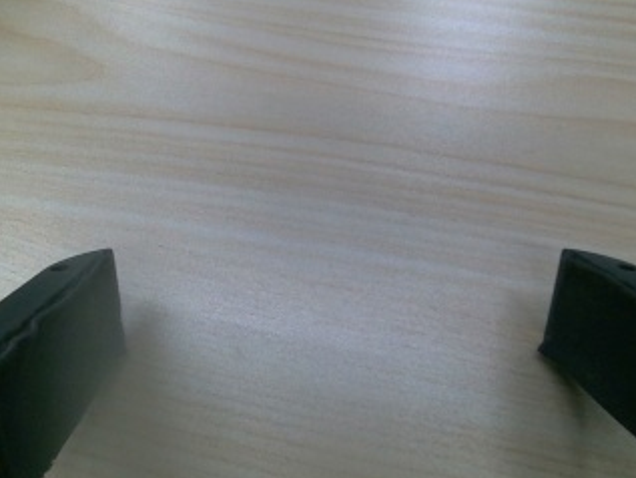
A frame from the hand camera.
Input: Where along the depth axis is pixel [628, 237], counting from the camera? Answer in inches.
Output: I'd estimate 5in.
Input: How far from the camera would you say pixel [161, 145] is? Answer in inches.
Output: 5in or so.
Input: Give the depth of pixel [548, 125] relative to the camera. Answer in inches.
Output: Approximately 5in.
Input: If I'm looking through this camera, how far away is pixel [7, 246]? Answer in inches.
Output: Maybe 4in.
